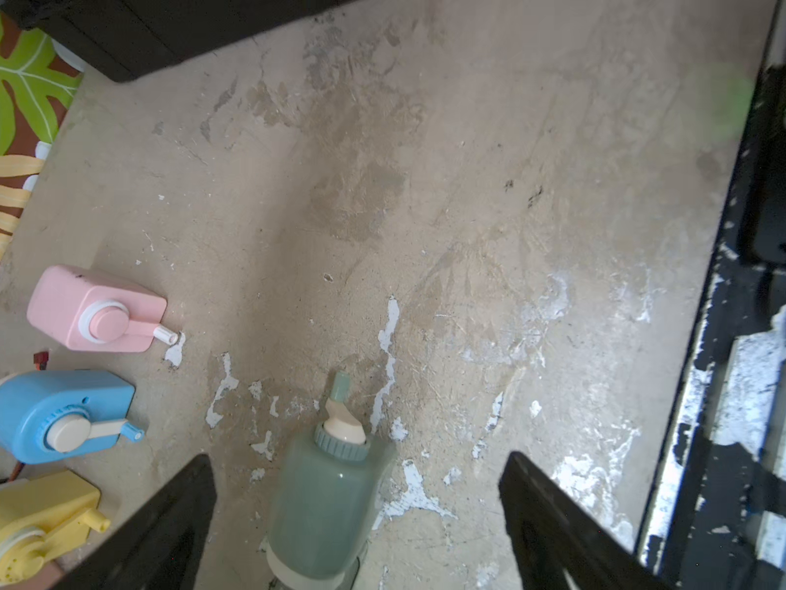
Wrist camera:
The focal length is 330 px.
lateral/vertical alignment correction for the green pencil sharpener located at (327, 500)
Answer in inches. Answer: left by 0.7 / down by 3.3
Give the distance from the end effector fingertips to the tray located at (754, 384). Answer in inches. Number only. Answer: 10.0
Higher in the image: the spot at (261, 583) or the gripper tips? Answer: the gripper tips
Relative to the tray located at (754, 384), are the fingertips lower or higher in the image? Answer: lower
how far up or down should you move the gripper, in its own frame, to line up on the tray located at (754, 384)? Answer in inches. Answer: down by 1.8
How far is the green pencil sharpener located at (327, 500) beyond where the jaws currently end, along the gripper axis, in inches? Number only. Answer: 1.8
